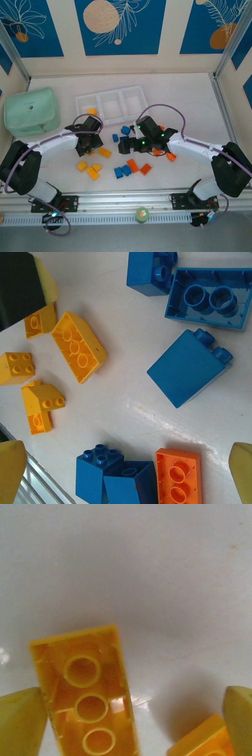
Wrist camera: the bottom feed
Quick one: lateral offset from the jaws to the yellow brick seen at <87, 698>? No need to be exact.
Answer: Approximately 2 centimeters to the left.
